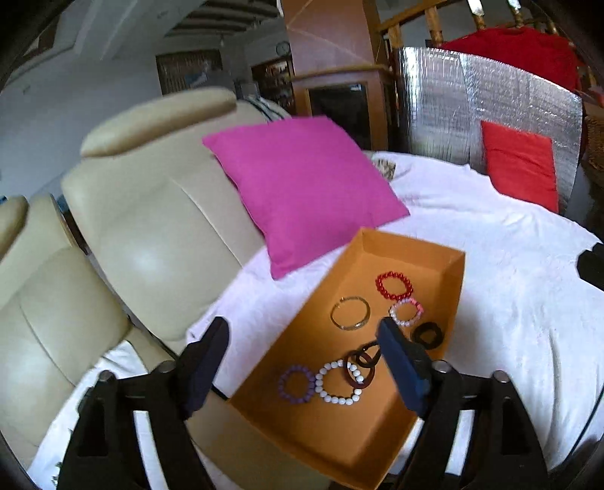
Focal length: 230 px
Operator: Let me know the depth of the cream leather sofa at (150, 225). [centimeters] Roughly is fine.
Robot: 38 centimeters.
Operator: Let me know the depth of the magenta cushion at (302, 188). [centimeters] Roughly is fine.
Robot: 44 centimeters.
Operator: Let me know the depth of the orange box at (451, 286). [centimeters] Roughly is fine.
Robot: 33 centimeters.
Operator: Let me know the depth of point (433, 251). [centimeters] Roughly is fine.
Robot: 34 centimeters.
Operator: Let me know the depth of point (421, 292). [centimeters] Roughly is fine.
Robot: 34 centimeters.
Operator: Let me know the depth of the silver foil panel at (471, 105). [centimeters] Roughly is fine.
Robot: 65 centimeters.
